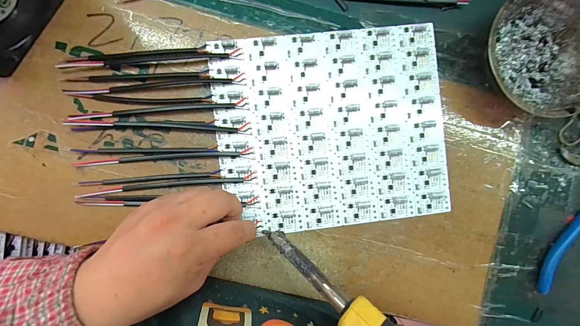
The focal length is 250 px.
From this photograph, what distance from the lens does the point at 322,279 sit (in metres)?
0.199

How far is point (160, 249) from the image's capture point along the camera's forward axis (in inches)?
6.64

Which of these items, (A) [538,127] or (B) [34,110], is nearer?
(B) [34,110]

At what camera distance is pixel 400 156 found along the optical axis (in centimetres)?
26.3

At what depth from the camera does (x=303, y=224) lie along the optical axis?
259 mm

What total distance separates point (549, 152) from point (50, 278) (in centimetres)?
48.2

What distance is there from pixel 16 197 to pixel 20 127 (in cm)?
6.8

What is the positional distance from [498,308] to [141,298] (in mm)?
354

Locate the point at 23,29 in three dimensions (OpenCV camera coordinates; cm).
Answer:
(-25.2, -12.6, 23.3)

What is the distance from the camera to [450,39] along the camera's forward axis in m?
0.270

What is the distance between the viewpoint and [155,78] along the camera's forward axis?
24.7 centimetres

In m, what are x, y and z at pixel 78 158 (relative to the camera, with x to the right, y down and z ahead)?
(-0.209, -0.004, 0.243)

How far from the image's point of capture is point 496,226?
10.73 inches

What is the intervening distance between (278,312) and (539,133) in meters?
0.342

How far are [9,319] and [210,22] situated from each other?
11.00 inches

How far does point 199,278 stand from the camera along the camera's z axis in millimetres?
199

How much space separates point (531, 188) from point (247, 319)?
33.4 centimetres

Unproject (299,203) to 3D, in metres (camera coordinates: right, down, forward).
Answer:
(0.010, 0.043, 0.259)

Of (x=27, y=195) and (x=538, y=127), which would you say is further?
(x=538, y=127)

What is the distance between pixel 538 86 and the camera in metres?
0.273
